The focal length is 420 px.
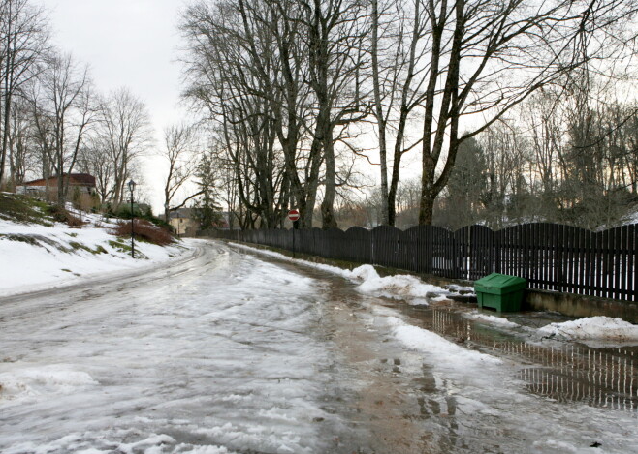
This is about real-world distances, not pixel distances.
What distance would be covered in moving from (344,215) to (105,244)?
1893 centimetres

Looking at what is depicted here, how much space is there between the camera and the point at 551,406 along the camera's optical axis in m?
3.90

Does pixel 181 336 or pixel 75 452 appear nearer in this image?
pixel 75 452

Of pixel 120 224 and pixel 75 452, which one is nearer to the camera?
pixel 75 452

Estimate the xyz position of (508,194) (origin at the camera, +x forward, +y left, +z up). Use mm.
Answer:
(43377, -19469, 3389)

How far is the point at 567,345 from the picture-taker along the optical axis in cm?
624

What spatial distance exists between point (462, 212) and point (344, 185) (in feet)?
82.9

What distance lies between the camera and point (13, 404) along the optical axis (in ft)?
12.0

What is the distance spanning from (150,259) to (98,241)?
9.14 ft

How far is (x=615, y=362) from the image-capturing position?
5.34 metres

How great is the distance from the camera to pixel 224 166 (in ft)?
131

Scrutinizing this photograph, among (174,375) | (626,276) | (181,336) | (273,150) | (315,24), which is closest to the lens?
(174,375)

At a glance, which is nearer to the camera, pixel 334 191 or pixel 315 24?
pixel 315 24

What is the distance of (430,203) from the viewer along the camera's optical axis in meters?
15.5

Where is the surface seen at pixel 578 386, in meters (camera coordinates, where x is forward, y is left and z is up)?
(4.48, -2.75, -1.70)

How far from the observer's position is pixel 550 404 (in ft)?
13.0

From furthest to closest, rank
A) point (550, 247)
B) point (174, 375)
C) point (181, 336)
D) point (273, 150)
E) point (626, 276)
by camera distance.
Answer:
1. point (273, 150)
2. point (550, 247)
3. point (626, 276)
4. point (181, 336)
5. point (174, 375)

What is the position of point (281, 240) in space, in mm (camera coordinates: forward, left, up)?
(34875, 3088, -1119)

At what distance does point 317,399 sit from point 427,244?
1012 centimetres

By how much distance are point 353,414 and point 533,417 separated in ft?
5.07

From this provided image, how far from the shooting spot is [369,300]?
34.3 ft

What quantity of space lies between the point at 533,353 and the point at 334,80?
18.7 metres

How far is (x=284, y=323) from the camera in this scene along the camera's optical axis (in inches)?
293
